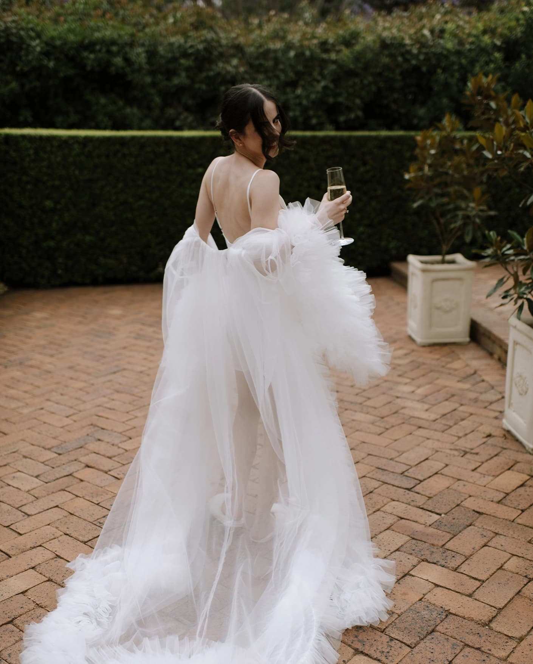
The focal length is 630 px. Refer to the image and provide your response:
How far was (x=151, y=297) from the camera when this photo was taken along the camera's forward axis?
7.39 metres

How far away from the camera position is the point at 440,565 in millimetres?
2562

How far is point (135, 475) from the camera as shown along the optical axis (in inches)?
100

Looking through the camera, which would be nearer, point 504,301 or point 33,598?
point 33,598

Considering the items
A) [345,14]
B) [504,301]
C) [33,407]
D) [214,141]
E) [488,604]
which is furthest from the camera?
[345,14]

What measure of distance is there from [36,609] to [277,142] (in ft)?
6.46

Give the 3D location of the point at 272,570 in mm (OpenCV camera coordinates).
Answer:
(22, 879, 2334)

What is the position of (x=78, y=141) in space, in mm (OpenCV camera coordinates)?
(-2216, -2243, 7473)

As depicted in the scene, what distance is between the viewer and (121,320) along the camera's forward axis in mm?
6418

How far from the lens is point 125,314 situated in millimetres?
6648

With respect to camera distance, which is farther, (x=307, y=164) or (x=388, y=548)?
(x=307, y=164)

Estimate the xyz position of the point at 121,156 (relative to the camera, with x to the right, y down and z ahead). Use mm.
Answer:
(-1737, -2104, 7598)

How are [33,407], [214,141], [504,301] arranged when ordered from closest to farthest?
[33,407] < [504,301] < [214,141]

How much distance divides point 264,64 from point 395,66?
1802 mm

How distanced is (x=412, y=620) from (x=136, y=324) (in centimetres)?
453

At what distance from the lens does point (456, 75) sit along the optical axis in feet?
28.4

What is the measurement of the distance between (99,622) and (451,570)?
53.4 inches

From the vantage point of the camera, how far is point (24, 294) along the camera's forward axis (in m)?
7.57

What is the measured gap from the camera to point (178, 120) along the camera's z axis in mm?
8938

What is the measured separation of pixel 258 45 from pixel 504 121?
5.49 m

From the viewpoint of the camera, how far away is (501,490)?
10.3 ft

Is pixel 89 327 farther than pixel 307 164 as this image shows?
No

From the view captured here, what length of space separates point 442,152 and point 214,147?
305cm
